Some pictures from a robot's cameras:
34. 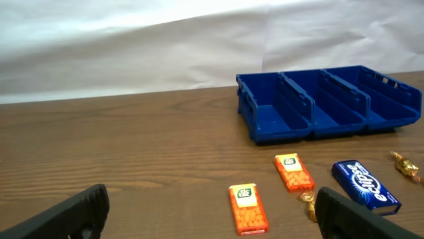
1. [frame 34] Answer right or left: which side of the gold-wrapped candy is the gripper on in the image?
left
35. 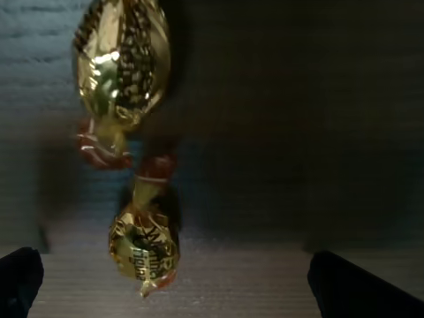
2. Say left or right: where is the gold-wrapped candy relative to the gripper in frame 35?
left
